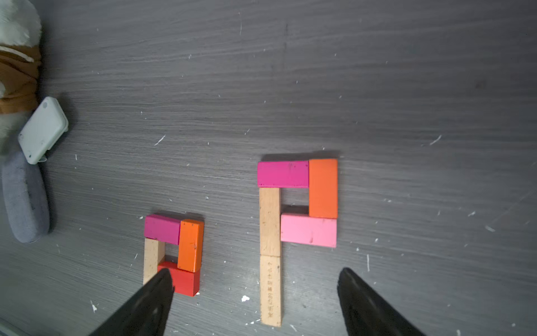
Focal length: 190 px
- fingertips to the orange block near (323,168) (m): 0.138
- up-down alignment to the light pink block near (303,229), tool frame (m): down: 0.061
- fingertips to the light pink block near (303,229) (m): 0.124
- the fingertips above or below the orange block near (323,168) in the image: below
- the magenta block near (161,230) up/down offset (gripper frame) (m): down: 0.100
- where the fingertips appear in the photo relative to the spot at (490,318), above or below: above
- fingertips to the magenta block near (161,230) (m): 0.217
